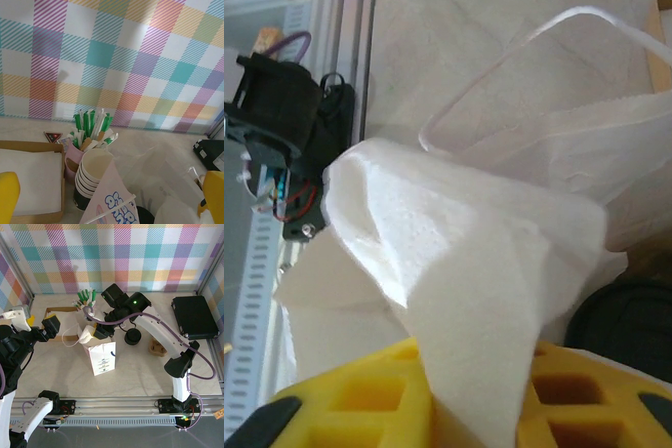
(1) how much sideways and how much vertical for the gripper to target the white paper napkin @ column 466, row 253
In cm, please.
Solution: 0.1 cm left, 3.5 cm up
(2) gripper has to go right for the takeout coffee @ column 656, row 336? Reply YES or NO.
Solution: YES
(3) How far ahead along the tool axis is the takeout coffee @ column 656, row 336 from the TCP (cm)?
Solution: 9.3 cm
